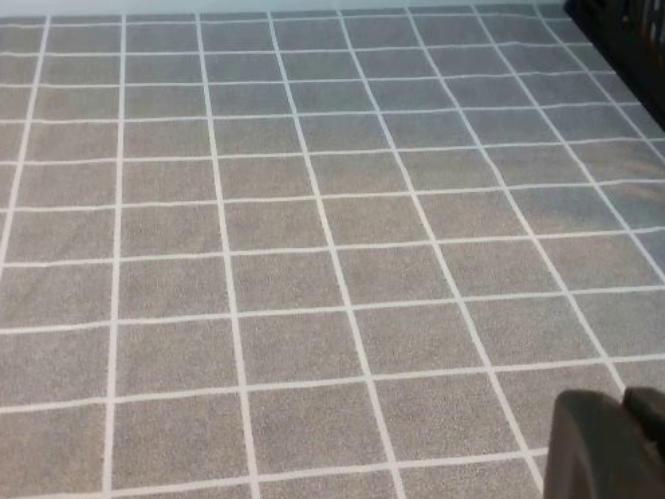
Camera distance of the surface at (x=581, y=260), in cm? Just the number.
39.2
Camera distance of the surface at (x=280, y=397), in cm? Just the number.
31.2
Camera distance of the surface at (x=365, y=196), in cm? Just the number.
41.9
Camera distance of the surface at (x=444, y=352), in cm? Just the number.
33.9
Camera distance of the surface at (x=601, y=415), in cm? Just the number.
10.2
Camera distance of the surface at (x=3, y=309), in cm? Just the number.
33.7
